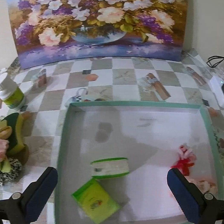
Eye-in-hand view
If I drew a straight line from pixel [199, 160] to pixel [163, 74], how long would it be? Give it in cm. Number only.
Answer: 24.9
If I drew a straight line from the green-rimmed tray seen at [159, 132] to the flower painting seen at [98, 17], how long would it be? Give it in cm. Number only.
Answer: 35.8
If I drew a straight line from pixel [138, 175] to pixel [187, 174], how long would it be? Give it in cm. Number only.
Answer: 8.8
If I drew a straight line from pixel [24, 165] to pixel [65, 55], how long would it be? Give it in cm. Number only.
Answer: 35.5
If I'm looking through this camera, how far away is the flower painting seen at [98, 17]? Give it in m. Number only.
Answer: 0.319
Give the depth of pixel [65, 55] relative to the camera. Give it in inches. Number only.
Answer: 15.6
